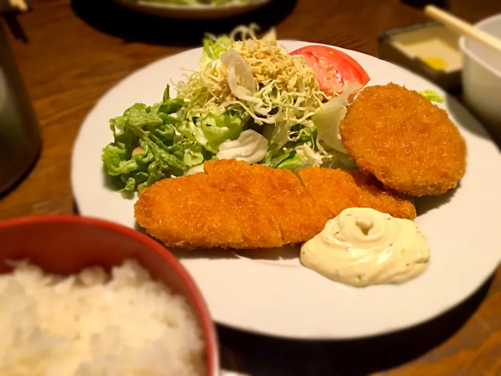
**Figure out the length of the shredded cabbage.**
Estimated 90 millimeters.

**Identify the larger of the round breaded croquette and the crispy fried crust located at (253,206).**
Looks like the crispy fried crust.

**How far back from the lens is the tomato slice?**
Approximately 466 millimeters.

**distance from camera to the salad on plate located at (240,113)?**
442 millimeters.

